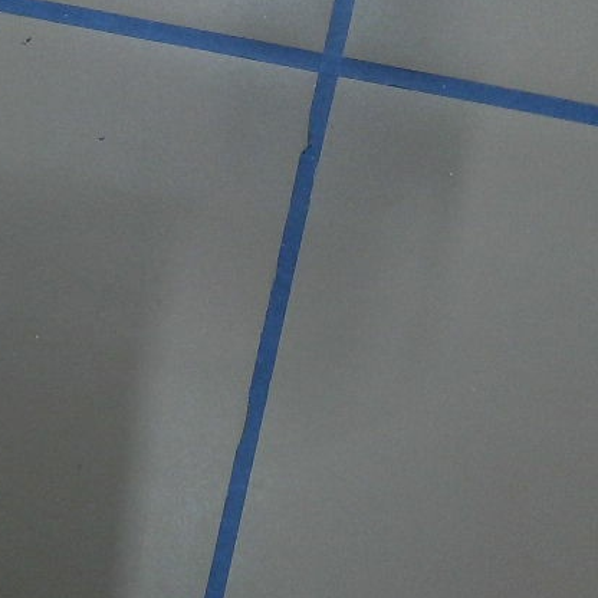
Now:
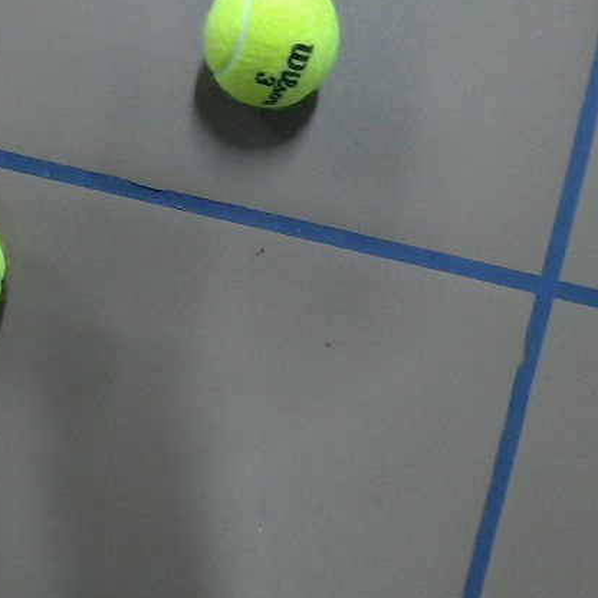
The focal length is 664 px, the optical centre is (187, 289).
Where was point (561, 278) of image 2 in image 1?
[344, 55]
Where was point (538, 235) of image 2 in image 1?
[319, 9]
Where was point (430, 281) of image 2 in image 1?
[207, 64]
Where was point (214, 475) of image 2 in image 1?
out of view
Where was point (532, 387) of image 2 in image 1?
[318, 173]
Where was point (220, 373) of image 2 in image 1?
out of view
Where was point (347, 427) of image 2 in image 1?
[126, 225]
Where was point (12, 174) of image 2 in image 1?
out of view
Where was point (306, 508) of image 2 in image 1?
[88, 312]
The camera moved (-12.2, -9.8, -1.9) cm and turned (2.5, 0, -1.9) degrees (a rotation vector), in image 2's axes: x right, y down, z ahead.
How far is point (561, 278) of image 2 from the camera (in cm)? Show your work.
Same point in image 1: (344, 55)
Lens distortion: small
Without the rotation = (344, 55) rotated by (-2.5, 0, 1.9) degrees = (349, 92)
Disparity in x = 349 - 561 = -212 px
Pixels from centre = 349 - 187 = 162 px
Depth = (focal length * move right - pixels from centre * move ahead) / disparity = (664 * (-12.2) - 162 * (-1.9)) / (-212) = (-8100.8 - (-307.8)) / (-212) = -7793 / (-212) = 36.8 cm
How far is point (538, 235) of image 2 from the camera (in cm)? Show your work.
Same point in image 1: (319, 9)
Lens distortion: small
Without the rotation = (319, 9) rotated by (-2.5, 0, 1.9) degrees = (325, 47)
Disparity in x = 325 - 538 = -213 px
Pixels from centre = 325 - 187 = 138 px
Depth = (focal length * move right - pixels from centre * move ahead) / disparity = (664 * (-12.2) - 138 * (-1.9)) / (-213) = (-8100.8 - (-262.2)) / (-213) = -7838.6 / (-213) = 36.8 cm
